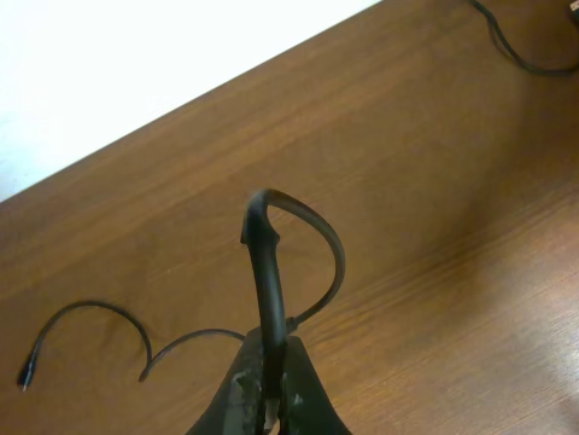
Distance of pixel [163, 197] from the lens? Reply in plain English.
Pixel [163, 197] sits 22.6 in from the camera.
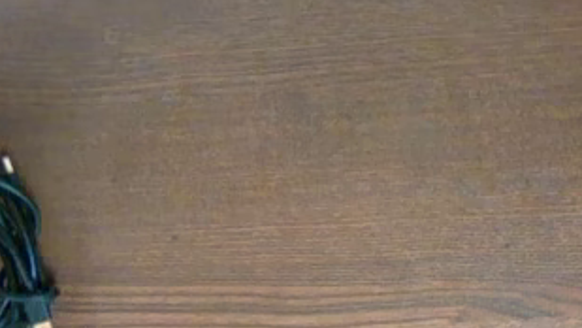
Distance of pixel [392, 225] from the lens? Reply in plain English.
Pixel [392, 225] sits 16.3 in from the camera.
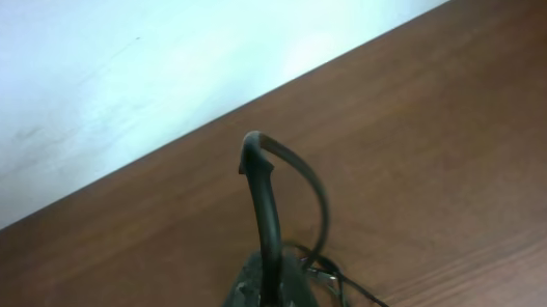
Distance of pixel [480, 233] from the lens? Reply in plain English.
Pixel [480, 233] sits 17.9 in from the camera.
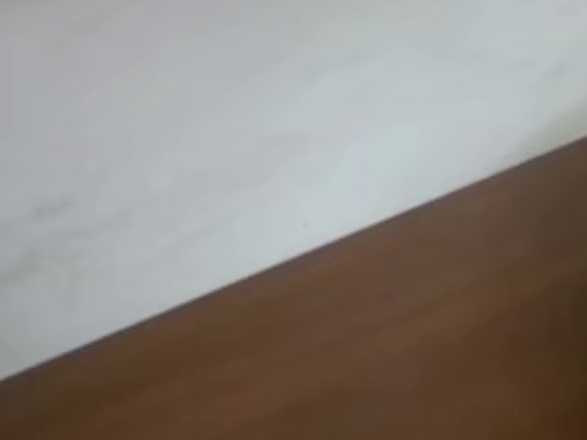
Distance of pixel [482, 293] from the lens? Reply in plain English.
Pixel [482, 293] sits 29.4 in from the camera.
